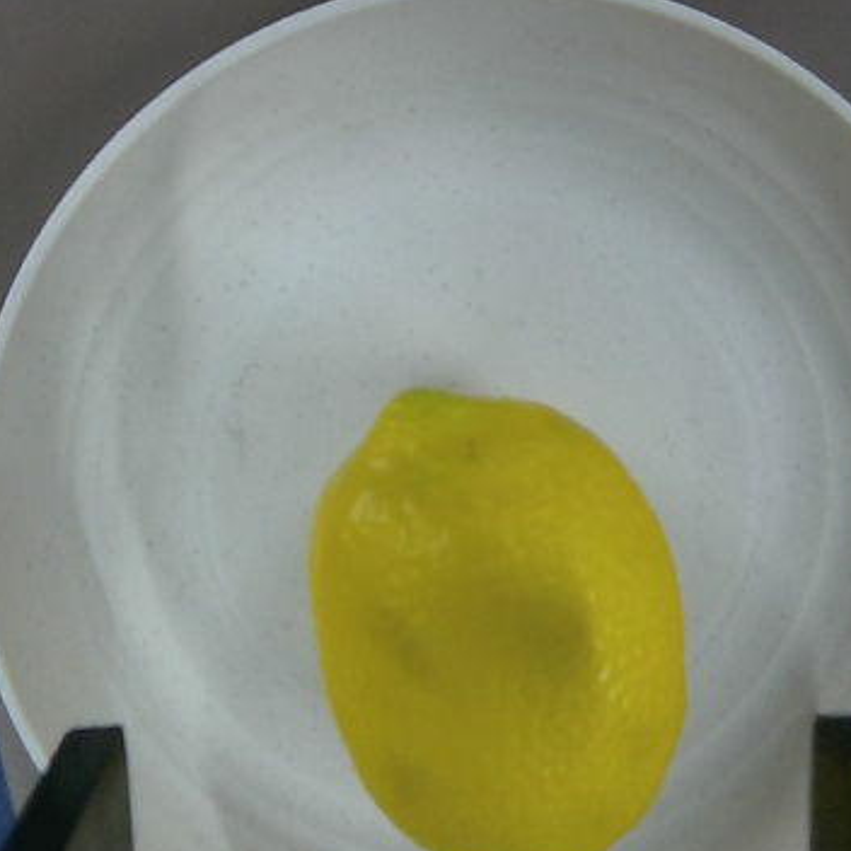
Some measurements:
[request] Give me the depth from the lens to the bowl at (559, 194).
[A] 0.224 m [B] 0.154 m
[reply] A
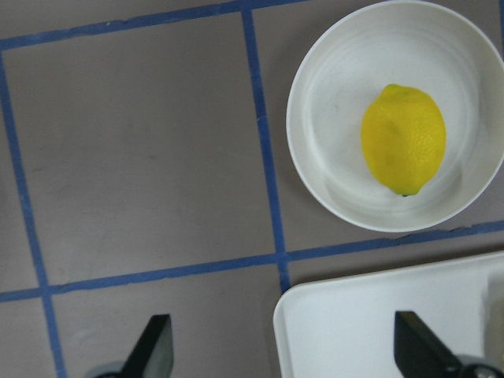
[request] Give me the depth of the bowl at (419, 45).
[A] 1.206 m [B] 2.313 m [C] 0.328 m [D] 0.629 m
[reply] C
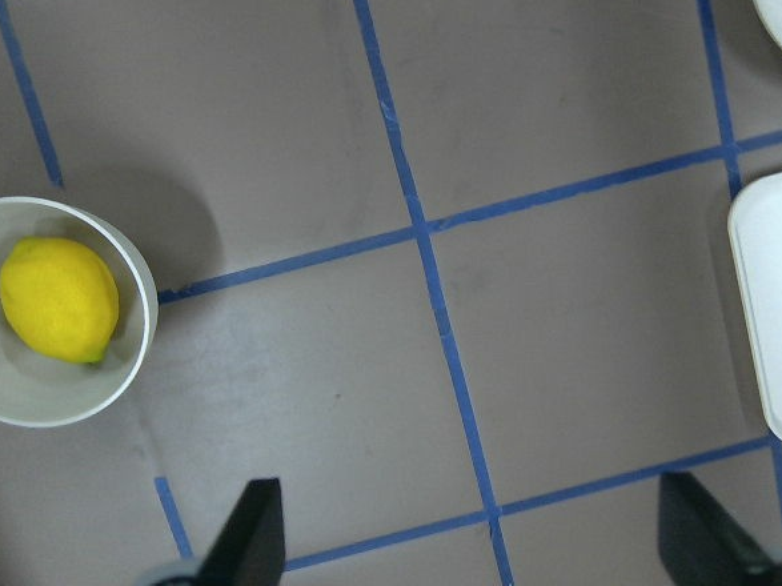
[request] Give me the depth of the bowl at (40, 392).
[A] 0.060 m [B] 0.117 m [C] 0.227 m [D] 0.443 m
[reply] D
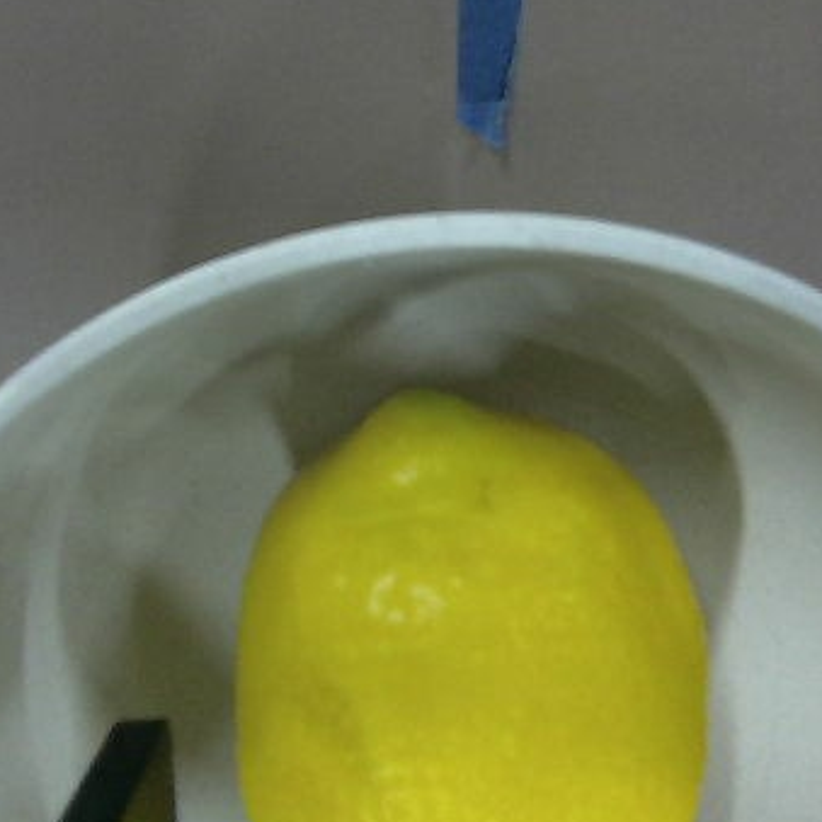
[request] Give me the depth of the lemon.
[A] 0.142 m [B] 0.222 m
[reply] A
